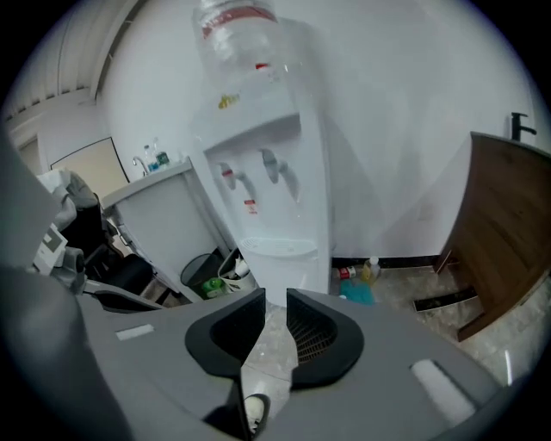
I'd like to know the distance between the surface at [382, 166] and the surface at [380, 145].

Approximately 7.7 centimeters.

Give me the direct distance from the surface at [325, 121] to the surface at [253, 279].

Approximately 72.1 centimeters.

Taking 60 centimeters as the threshold, is the surface at [263, 223] beyond it from the camera?

Nope.

Out of the surface at [380, 145] and the surface at [253, 279], which one is the farther away?

The surface at [253, 279].

What's the distance from my viewpoint to the surface at [325, 121]?

Approximately 35.9 centimeters.

